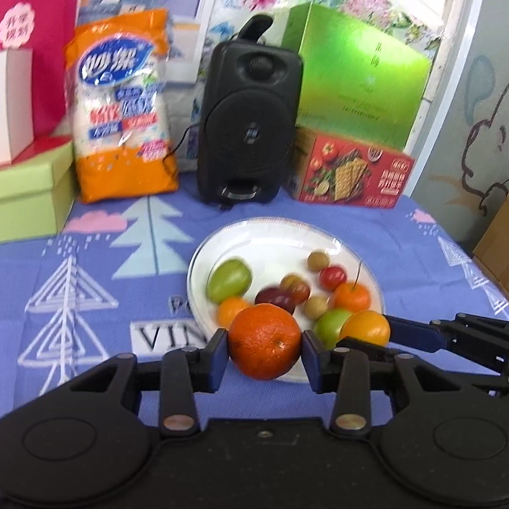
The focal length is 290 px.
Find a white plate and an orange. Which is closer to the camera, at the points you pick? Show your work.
White plate: pixel (276, 246), depth ≈ 34.2 cm
Orange: pixel (265, 334), depth ≈ 13.4 cm
Comparison: 13.4 < 34.2
Closer: orange
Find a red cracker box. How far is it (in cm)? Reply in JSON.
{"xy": [339, 170], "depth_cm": 42.1}
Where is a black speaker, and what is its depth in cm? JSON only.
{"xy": [249, 107], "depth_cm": 31.4}
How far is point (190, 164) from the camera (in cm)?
46.6
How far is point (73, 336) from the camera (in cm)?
20.6
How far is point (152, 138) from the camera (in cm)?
33.2
